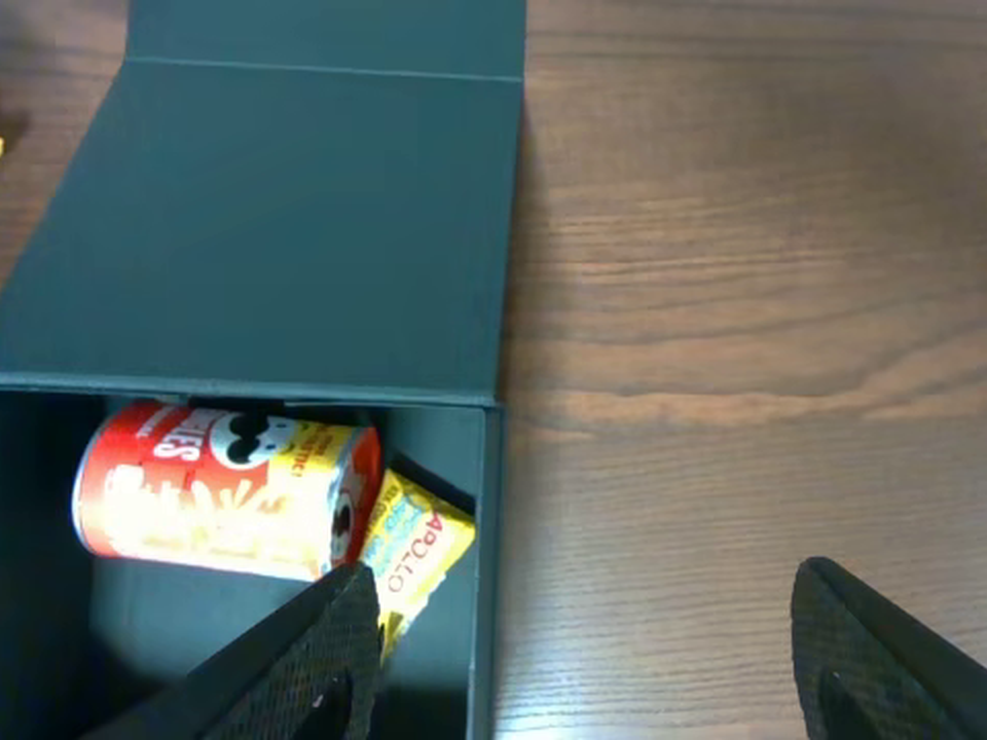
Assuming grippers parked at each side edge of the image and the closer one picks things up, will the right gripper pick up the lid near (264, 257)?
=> no
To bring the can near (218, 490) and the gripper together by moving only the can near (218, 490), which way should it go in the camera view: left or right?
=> right
